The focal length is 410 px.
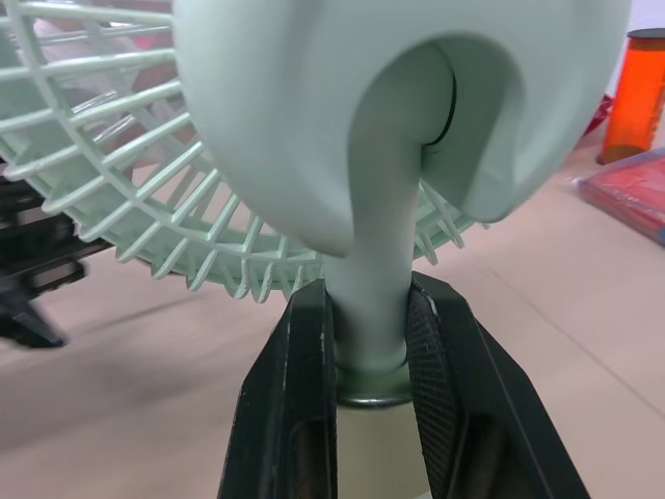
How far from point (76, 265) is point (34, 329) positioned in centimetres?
4.0

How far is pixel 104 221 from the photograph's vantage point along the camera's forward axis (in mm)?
77

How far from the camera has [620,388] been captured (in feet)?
0.711

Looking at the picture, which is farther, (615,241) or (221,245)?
(615,241)

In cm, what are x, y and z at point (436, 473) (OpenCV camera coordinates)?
(1.7, 3.7, 6.9)

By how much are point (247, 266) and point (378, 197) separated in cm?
3.9

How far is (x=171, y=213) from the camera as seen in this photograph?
3.16 inches

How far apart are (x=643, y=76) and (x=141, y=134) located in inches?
18.39

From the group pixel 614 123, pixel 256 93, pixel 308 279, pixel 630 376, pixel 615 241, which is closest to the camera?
pixel 256 93

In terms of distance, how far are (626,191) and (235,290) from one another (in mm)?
377

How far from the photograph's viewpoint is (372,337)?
0.277 feet

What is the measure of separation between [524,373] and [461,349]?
1.0 centimetres

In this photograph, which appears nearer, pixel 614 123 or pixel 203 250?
pixel 203 250

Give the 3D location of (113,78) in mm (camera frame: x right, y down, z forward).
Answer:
(-38, -30, 70)

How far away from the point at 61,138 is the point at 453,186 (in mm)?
67

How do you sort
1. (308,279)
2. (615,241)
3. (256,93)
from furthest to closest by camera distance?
(615,241)
(308,279)
(256,93)

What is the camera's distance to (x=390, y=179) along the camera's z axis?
63 mm

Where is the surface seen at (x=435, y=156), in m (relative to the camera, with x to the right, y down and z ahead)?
(0.016, -0.015, 0.064)

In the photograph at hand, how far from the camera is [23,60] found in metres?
0.064

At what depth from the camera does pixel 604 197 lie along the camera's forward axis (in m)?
0.364

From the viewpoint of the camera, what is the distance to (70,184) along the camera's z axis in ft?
0.243

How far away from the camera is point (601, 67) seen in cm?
5.7
